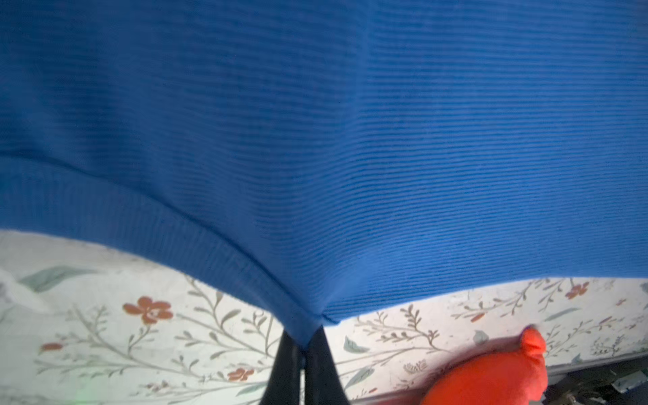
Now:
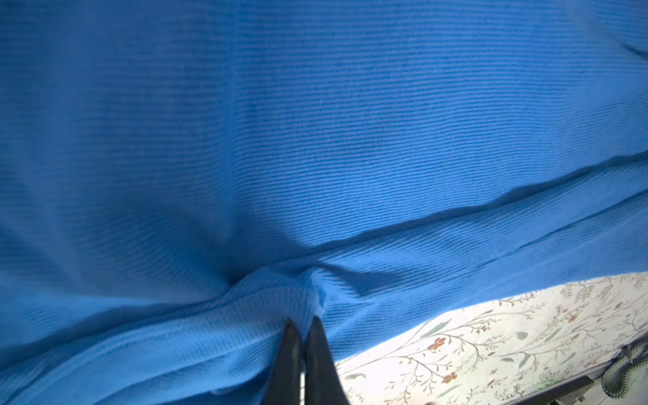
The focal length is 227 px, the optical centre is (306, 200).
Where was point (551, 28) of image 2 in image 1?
out of view
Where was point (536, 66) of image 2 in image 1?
out of view
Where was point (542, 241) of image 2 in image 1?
out of view
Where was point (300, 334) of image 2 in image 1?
moved
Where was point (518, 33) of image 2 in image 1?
out of view
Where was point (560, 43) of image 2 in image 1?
out of view
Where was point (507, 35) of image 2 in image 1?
out of view
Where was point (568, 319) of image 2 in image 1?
out of view
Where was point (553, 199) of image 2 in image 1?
out of view
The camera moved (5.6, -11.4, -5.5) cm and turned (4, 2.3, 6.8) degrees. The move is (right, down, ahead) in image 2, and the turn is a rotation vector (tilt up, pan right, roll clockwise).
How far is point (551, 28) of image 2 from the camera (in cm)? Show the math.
Match in image 1: out of view, so can't triangulate
Estimated depth: about 8.2 cm
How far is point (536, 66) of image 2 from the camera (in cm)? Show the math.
Match in image 1: out of view, so can't triangulate
Estimated depth: about 8.7 cm
